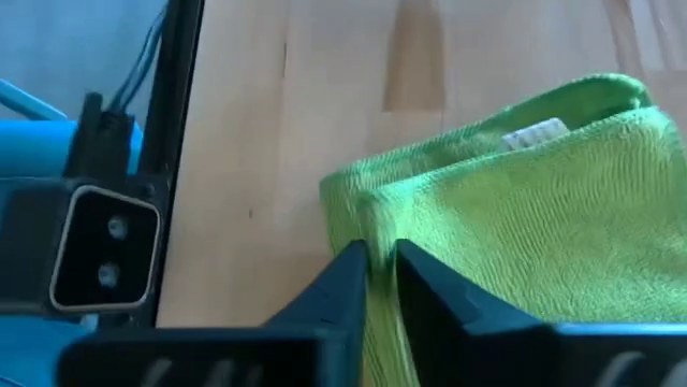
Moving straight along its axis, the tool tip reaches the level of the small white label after 4.1 centimetres.
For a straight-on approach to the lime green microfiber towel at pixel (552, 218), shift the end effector 6.5 centimetres to the right and 0.3 centimetres up.
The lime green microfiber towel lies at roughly 12.8 centimetres from the camera.
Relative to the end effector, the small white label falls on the right.
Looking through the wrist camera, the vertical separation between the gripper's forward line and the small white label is 3.2 centimetres up.
